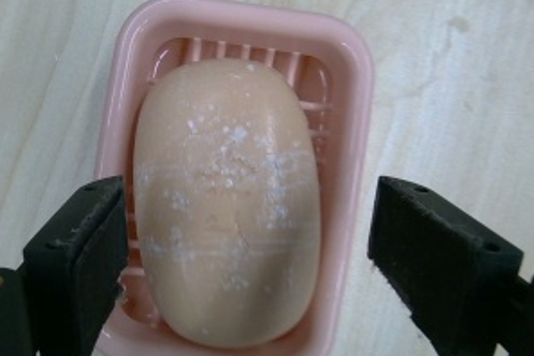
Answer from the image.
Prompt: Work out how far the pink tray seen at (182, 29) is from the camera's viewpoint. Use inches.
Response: about 5.3 inches

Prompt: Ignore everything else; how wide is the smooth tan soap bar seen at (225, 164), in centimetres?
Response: about 5.6 centimetres

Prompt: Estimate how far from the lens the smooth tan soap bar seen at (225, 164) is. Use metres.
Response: about 0.113 metres

